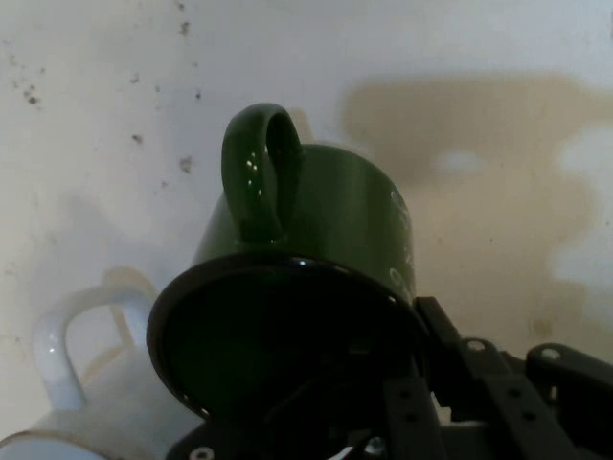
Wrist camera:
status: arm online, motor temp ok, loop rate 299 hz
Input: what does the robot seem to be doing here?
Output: it looks like it's gripping or reaching for a mug.
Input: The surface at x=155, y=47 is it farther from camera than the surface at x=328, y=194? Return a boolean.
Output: True
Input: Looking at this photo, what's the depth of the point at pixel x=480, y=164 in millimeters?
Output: That's 235 millimetres.
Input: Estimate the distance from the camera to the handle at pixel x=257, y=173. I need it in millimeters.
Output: Roughly 137 millimetres.
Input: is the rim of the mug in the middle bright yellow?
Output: no, its rim is black.
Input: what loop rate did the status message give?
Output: 299 hz
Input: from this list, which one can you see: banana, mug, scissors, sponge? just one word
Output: mug
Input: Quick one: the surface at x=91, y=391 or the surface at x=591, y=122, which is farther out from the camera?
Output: I'd go with the surface at x=91, y=391.
